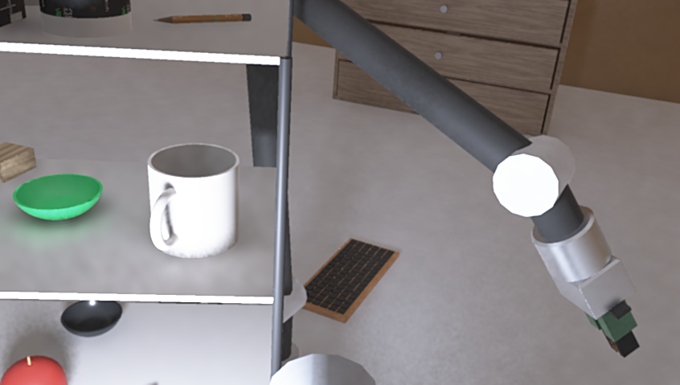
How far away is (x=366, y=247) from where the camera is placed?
1.53 m

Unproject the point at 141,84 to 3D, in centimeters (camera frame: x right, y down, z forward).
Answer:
(-80.7, -43.7, 261.1)

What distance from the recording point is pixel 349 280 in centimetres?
140.1

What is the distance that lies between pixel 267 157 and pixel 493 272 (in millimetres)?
748

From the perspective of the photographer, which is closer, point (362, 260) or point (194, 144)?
point (194, 144)

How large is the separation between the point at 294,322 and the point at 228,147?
3.058ft

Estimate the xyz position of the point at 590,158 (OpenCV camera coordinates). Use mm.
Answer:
(858, -116, 2207)

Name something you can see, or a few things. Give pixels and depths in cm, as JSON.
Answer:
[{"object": "bowl", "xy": [58, 195], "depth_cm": 72.6}, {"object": "block", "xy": [14, 161], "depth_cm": 76.6}, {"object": "pencil", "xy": [206, 18], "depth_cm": 58.1}, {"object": "keyboard", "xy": [347, 279], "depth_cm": 140.4}]

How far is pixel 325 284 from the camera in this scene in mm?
1379

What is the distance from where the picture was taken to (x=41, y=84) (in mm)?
2524

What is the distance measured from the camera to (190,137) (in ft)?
7.01

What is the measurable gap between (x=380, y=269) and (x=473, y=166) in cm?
75.0

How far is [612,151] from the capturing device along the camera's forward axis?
2286 millimetres

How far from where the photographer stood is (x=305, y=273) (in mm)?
1444

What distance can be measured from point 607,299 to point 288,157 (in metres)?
0.42

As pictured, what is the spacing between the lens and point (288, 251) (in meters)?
1.05

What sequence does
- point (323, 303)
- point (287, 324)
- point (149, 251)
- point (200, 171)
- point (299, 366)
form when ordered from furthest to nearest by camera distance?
point (323, 303) → point (287, 324) → point (200, 171) → point (149, 251) → point (299, 366)

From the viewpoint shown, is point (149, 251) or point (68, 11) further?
point (149, 251)
